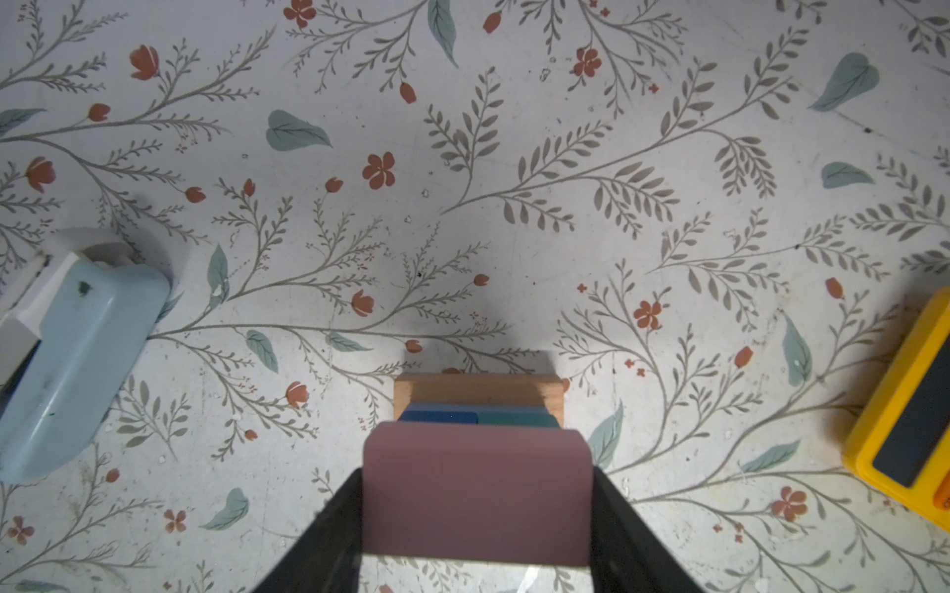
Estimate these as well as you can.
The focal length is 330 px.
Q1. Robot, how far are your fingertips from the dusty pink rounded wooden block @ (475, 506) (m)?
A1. 0.009

